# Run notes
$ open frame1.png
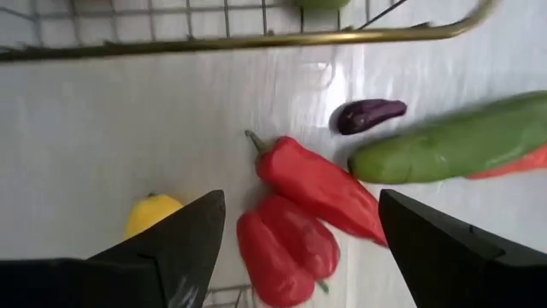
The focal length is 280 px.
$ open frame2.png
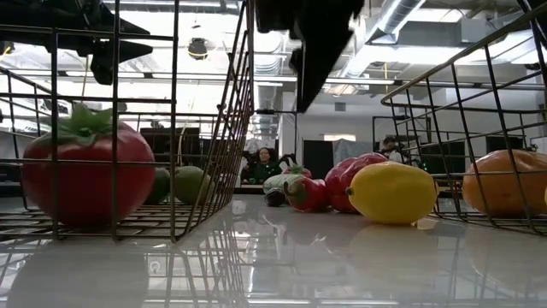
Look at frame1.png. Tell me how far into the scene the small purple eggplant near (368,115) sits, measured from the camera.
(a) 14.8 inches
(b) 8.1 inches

(b) 8.1 inches

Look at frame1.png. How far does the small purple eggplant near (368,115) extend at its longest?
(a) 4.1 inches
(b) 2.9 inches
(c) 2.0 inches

(c) 2.0 inches

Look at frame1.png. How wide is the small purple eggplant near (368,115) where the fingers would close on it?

0.8 inches

